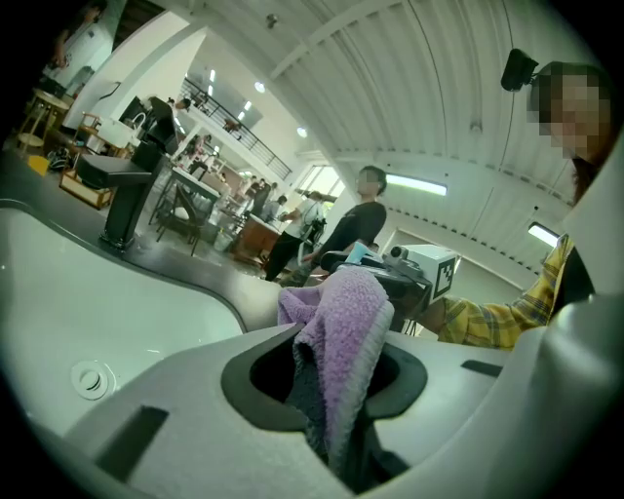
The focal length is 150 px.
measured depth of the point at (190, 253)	1.45 metres
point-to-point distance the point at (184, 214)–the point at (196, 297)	1.63 metres
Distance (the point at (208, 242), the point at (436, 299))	2.70 metres
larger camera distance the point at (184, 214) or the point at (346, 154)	the point at (346, 154)
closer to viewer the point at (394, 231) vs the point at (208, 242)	the point at (208, 242)
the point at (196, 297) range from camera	0.19 metres
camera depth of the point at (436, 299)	0.17 metres
